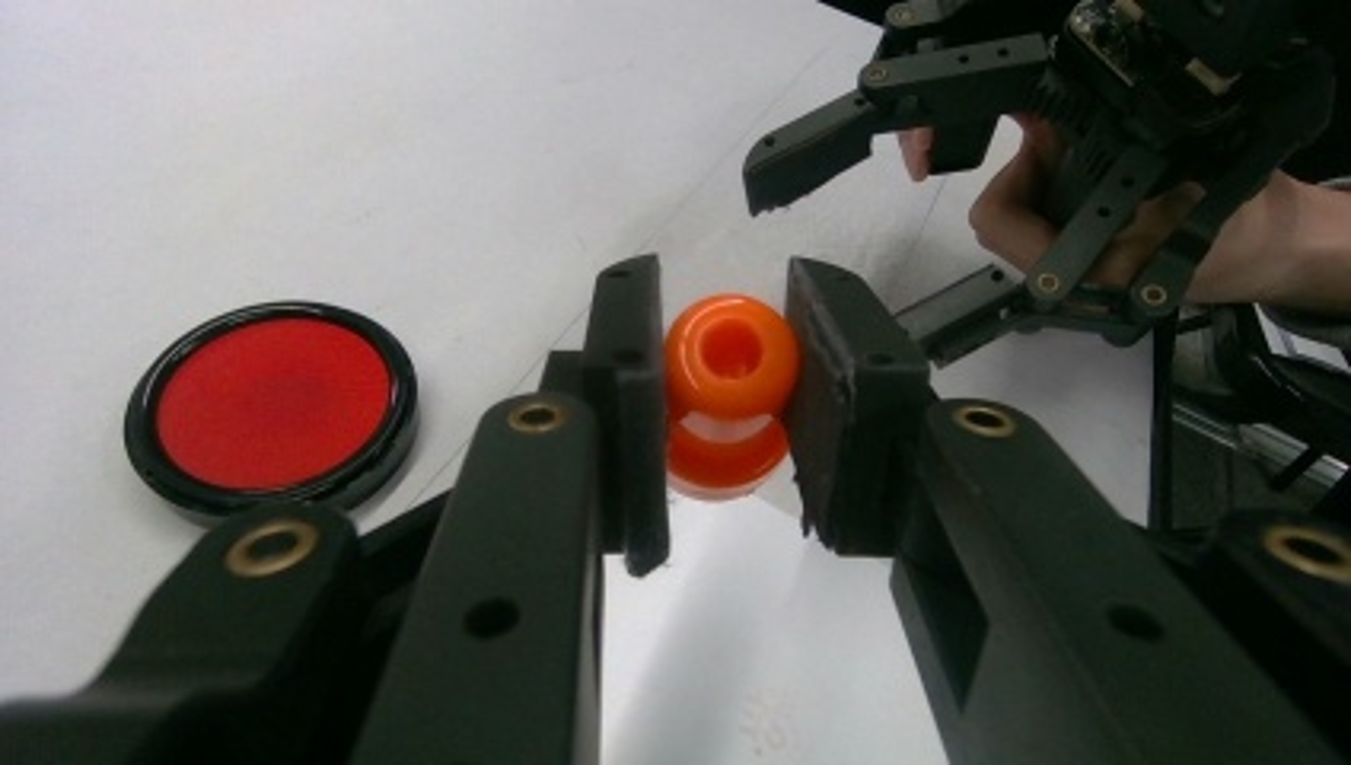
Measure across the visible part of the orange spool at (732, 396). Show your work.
Real span ≈ 3.2 cm
Opposite edges: (732, 294), (732, 495)
Span in the image = 495 - 294 = 201 px
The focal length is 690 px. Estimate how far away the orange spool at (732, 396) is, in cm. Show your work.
Depth = focal length × real span / span in the image = 690 × 3.2 / 201 = 11.0 cm
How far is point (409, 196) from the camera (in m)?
0.25
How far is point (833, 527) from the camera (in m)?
0.09
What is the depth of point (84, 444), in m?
0.17
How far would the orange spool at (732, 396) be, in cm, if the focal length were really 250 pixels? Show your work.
Depth = focal length × real span / span in the image = 250 × 3.2 / 201 = 4.0 cm
